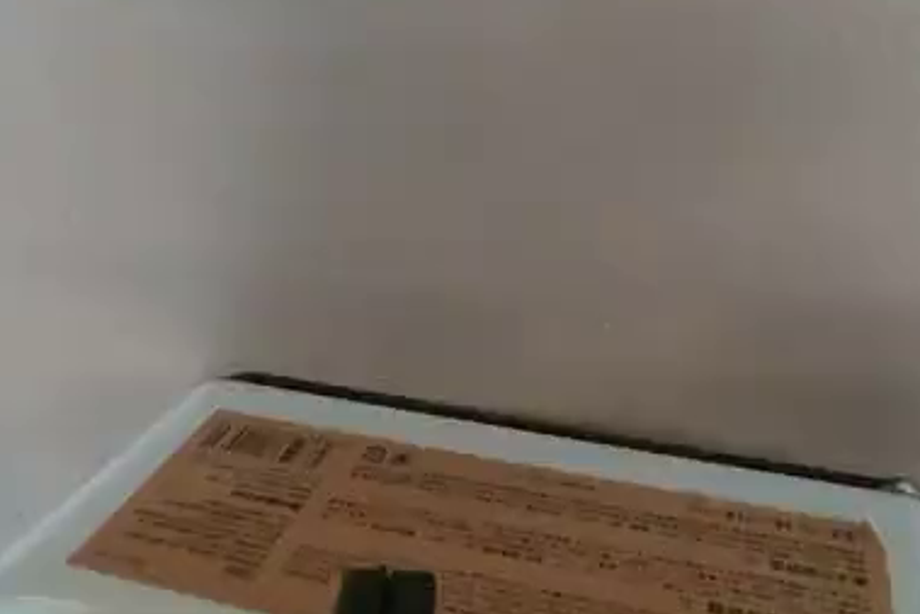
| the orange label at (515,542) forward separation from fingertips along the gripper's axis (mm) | 35 |
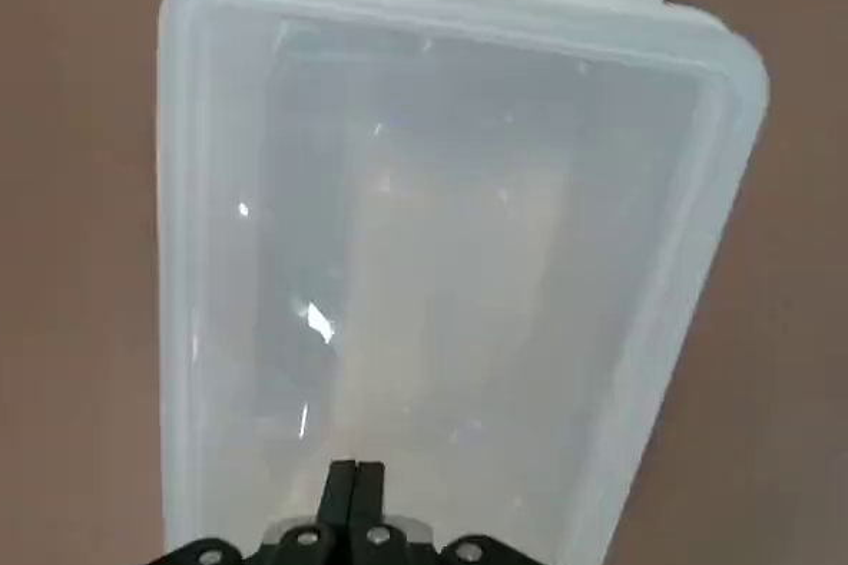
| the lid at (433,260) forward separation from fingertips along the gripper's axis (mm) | 114 |
